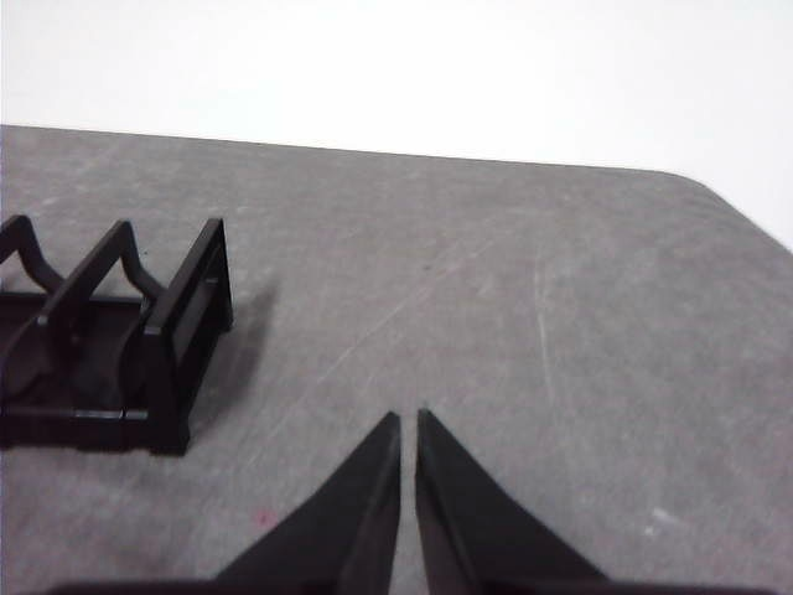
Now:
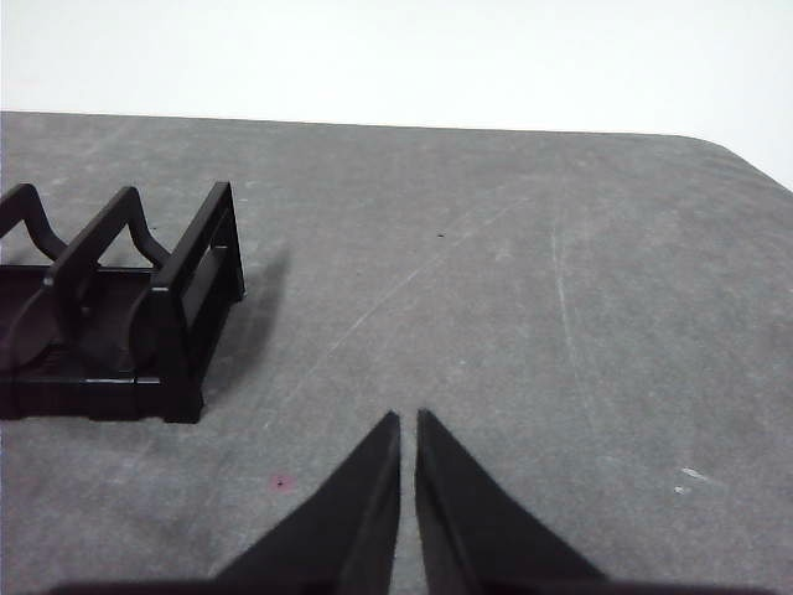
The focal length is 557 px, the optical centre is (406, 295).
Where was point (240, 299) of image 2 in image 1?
[229, 329]
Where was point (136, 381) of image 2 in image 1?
[125, 414]
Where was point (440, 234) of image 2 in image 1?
[426, 267]
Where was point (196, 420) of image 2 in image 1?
[182, 454]
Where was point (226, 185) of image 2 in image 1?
[219, 221]
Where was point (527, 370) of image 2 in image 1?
[507, 407]
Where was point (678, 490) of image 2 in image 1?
[648, 531]
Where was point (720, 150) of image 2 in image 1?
[699, 188]
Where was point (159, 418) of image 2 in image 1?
[146, 450]
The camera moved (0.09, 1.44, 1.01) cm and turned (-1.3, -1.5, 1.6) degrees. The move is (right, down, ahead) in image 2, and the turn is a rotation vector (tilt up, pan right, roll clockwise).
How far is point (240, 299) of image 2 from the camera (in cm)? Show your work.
In image 1: (229, 329)
Lens distortion: small
With the camera's turn undone = (229, 329) rotated by (1.3, 1.5, -1.6) degrees = (246, 321)
Disparity in y = 321 - 299 = 22 px
Pixels from centre = 321 - 295 = 26 px
Depth = (focal length * move down - pixels from centre * move ahead) / disparity = (557 * 1.44 - 26 * 1.01) / 22 = (802.08 - 26.26) / 22 = 775.82 / 22 = 35.3 cm
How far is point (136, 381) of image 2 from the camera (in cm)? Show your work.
In image 1: (125, 414)
Lens distortion: small
With the camera's turn undone = (125, 414) rotated by (1.3, 1.5, -1.6) degrees = (147, 407)
Disparity in y = 407 - 381 = 26 px
Pixels from centre = 407 - 295 = 112 px
Depth = (focal length * move down - pixels from centre * move ahead) / disparity = (557 * 1.44 - 112 * 1.01) / 26 = (802.08 - 113.12) / 26 = 688.96 / 26 = 26.5 cm
